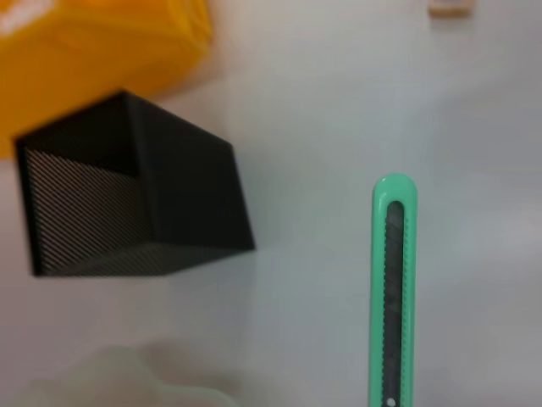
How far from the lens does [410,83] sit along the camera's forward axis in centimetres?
29.6

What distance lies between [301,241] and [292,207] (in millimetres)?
22

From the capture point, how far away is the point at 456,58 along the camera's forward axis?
28.8 cm

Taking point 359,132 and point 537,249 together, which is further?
point 359,132

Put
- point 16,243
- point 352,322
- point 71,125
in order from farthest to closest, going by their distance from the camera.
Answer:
1. point 16,243
2. point 352,322
3. point 71,125

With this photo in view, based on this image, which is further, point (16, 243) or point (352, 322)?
point (16, 243)

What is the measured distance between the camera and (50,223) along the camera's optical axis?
263 mm

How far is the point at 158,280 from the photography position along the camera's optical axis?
34.6 centimetres

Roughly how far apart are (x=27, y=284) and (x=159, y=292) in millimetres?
115

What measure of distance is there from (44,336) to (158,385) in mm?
140

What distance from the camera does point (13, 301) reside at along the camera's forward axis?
391 millimetres

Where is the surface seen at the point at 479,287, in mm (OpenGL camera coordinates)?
(111, -43, -270)

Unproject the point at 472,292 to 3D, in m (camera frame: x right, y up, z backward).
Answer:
(0.108, -0.046, -0.271)

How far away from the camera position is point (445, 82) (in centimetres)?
28.9

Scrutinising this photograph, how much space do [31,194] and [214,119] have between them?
129 millimetres

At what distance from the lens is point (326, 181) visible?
30.9 centimetres

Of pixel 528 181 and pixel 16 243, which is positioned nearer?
pixel 528 181

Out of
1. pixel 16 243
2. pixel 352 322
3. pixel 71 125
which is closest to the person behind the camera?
pixel 71 125

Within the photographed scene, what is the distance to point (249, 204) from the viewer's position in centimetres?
32.6

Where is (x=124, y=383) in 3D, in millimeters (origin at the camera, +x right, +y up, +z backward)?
(-80, -102, -296)

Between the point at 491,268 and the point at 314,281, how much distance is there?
0.313 ft

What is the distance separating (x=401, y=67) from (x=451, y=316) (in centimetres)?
14.2

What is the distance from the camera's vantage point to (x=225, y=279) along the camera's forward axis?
0.327 meters
